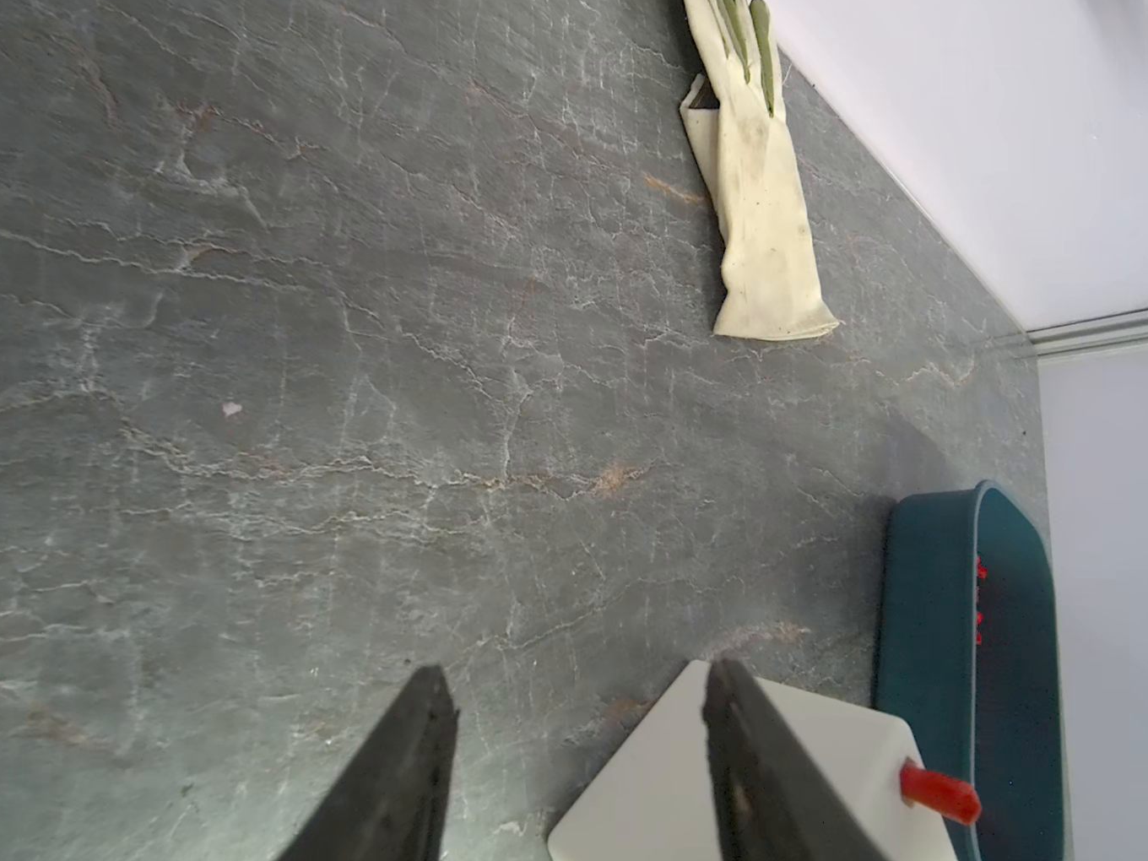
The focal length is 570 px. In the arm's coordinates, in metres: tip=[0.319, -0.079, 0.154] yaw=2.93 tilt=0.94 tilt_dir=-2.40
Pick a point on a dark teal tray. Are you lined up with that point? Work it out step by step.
Dark teal tray: pixel (953, 704)
Spot straight below the gripper: (327, 609)
Gap right in the picture ≈ 0.357 m
Gap up in the picture ≈ -0.074 m
Picture right, in the arm's axes = (cos(yaw), sin(yaw)) = (cos(2.93), sin(2.93)) = (-0.978, 0.210)
Picture up, in the arm's axes = (-sin(yaw), cos(yaw)) = (-0.210, -0.978)
Move = gap right * picture right + gap up * picture up = 0.357 * (-0.978, 0.210) + (-0.074) * (-0.210, -0.978) = (-0.334, 0.147) m
Target = tip + move = (0.319, -0.079) + (-0.334, 0.147) = (-0.015, 0.068) m
Length of the move = sqrt((-0.334)^2 + 0.147^2) = 0.365 m
Lined up (within 0.02 m)? 0.365 >= 0.02, so no
